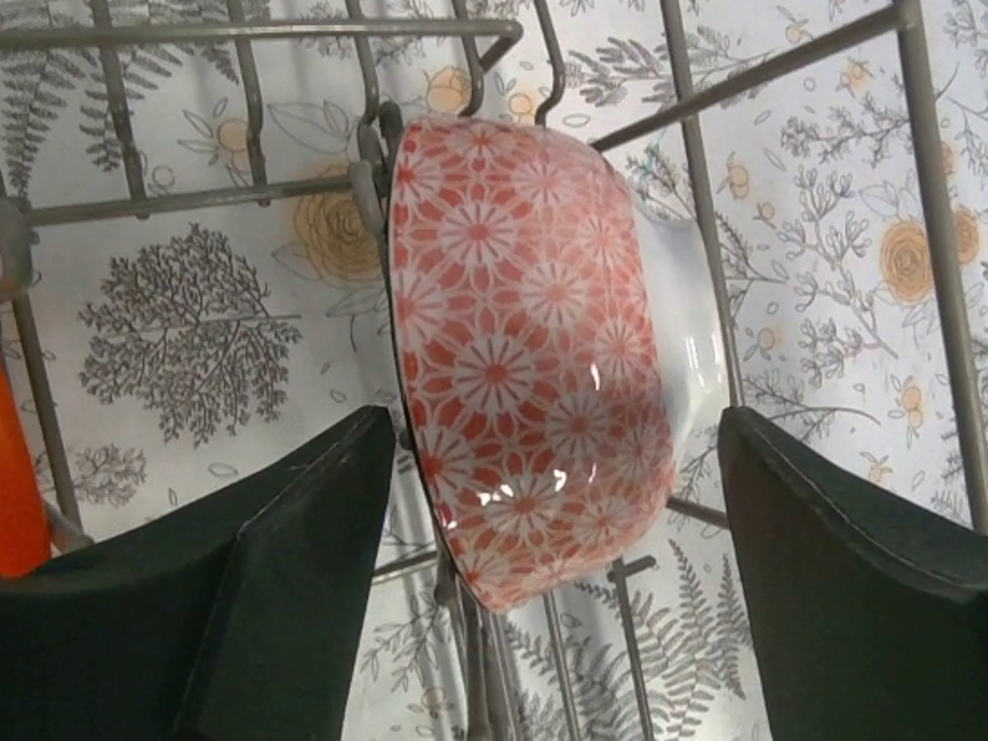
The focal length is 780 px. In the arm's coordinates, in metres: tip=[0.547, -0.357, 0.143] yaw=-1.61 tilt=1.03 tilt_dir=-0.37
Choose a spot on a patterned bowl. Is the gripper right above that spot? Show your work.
Patterned bowl: pixel (553, 299)
Going straight down, the gripper lands at: (559, 413)
Offset right in the image ≈ -0.008 m
Offset up in the image ≈ 0.020 m
Image right, in the arm's axes = (cos(yaw), sin(yaw)) = (cos(-1.61), sin(-1.61)) = (-0.039, -0.999)
Image up, in the arm's axes = (-sin(yaw), cos(yaw)) = (0.999, -0.039)
Move = offset right × image right + offset up × image up = -0.008 × (-0.039, -0.999) + 0.020 × (0.999, -0.039) = (0.020, 0.007) m
Goal = tip + move = (0.547, -0.357) + (0.020, 0.007) = (0.567, -0.350) m
Length of the move = √(0.020² + 0.007²) = 0.021 m
Lined up (within 0.02 m)? 0.021 ≥ 0.02, so no
